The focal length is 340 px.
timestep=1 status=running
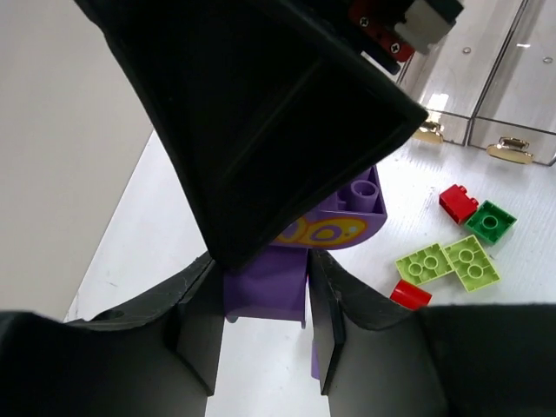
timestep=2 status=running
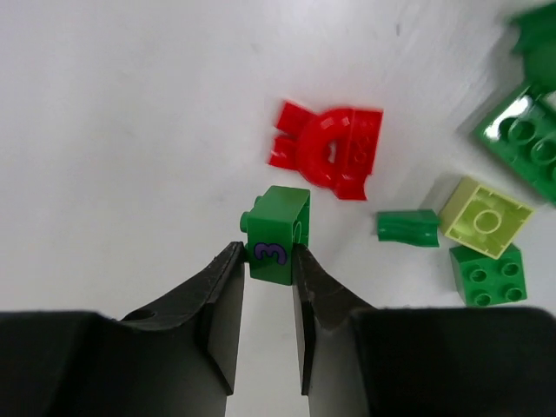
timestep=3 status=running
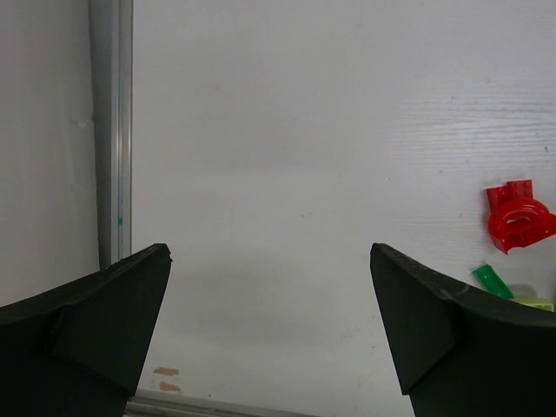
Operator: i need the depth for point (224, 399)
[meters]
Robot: 0.373 m
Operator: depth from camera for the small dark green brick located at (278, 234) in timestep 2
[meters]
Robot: 0.134 m
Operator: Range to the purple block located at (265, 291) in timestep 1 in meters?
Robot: 0.132 m
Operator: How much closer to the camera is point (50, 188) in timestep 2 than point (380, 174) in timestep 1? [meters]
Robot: 0.163 m
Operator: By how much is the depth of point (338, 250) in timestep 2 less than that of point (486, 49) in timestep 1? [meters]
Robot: 0.161 m
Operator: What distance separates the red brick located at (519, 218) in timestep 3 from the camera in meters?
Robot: 0.293 m
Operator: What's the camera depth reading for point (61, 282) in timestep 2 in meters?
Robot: 0.260 m
